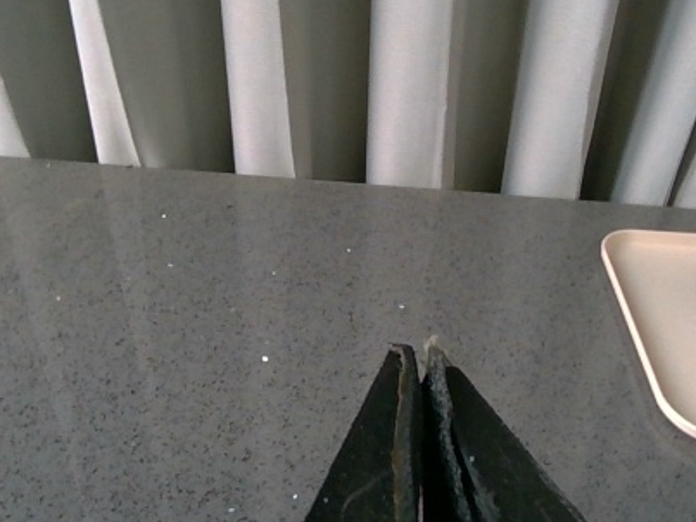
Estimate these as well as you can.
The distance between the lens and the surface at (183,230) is 59 cm.
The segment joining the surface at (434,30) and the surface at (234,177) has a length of 24 cm.
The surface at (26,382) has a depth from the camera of 44 cm.
